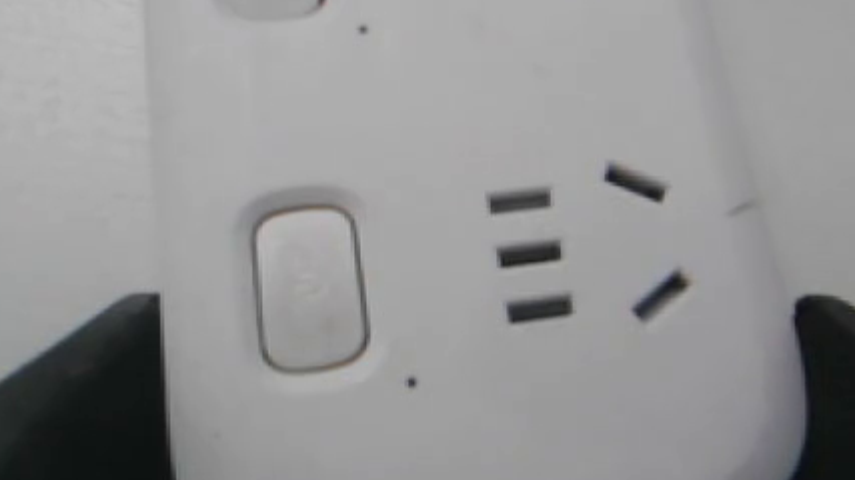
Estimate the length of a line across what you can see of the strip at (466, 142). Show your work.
Physical span ~ 6.2 cm
Edge pixels: (154, 162), (731, 126)
Apparent span = sqrt((731 - 154)**2 + (162 - 126)**2) = 578 px
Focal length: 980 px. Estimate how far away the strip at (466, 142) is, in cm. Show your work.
Depth = focal length * physical span / apparent span = 980 * 6.2 / 578 = 10.5 cm
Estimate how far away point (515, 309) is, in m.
0.100
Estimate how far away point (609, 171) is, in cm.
10.8
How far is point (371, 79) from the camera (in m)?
0.106
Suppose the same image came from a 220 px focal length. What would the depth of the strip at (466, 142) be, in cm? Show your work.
Depth = focal length * physical span / apparent span = 220 * 6.2 / 578 = 2.4 cm
